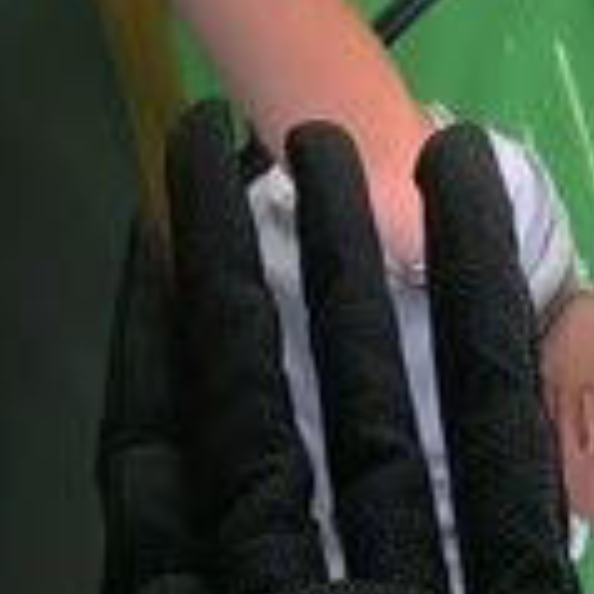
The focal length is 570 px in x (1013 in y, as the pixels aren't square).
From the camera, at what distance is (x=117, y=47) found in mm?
381

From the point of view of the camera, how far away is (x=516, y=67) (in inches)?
34.92

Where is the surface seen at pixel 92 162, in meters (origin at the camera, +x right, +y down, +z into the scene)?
(-0.112, -0.041, 0.323)

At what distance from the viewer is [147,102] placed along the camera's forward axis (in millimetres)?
397

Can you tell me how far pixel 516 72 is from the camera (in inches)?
34.96

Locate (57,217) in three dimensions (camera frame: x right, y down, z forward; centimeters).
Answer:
(-11.6, -2.2, 28.7)

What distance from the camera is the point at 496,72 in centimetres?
88.8

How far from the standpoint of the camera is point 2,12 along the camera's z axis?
295mm

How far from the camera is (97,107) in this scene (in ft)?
1.125

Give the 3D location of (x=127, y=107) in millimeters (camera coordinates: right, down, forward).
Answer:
(-107, -67, 371)

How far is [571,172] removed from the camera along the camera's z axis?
910mm

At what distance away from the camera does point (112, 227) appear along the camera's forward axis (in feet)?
1.055
